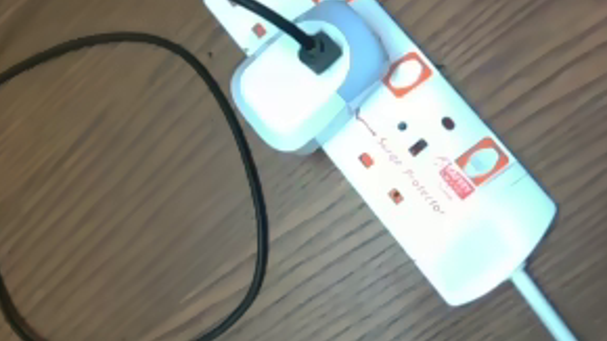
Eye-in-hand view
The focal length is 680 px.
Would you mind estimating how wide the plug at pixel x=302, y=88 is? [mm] Around 66 mm, I'd say.
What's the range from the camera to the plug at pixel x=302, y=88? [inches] Approximately 11.9 in.
